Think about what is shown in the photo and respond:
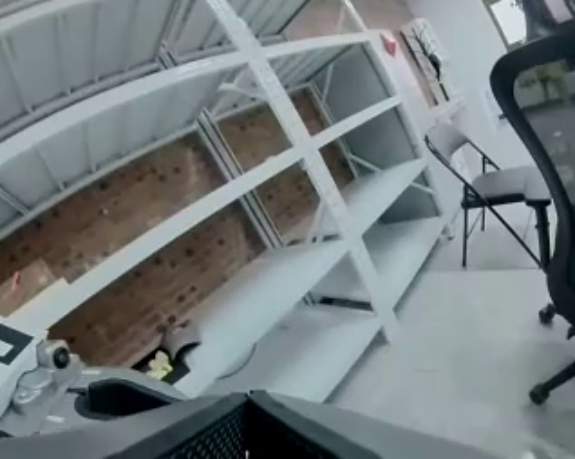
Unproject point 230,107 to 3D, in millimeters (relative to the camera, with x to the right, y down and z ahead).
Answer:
(-322, -730, 1544)

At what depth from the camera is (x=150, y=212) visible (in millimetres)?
1269

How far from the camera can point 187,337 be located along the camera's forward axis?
2.819 ft

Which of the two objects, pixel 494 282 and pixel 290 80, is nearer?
pixel 494 282

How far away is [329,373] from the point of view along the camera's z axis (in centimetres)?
104.0

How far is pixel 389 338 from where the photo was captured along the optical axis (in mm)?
1241

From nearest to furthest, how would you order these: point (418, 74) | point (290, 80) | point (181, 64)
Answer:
point (181, 64) → point (290, 80) → point (418, 74)

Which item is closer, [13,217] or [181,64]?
[13,217]

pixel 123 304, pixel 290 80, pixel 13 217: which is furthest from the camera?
pixel 290 80

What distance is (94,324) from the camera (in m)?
1.02

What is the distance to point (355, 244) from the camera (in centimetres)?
115.9

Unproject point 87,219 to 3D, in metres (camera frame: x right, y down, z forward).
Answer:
(-0.923, -0.065, 1.076)

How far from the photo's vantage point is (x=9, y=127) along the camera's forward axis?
0.83 meters

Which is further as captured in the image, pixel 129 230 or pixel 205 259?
pixel 205 259

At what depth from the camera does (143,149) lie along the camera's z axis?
1202 mm

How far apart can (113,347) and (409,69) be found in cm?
261.1

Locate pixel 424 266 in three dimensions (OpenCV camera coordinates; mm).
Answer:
(888, 226, 1702)

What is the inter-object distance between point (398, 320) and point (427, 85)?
3.35 meters

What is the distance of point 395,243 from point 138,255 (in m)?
1.58

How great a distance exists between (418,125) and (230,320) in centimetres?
166.4

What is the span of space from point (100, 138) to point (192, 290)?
857 mm

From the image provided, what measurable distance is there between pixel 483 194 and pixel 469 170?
67.14 inches

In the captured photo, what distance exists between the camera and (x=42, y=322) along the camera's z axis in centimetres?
48.7
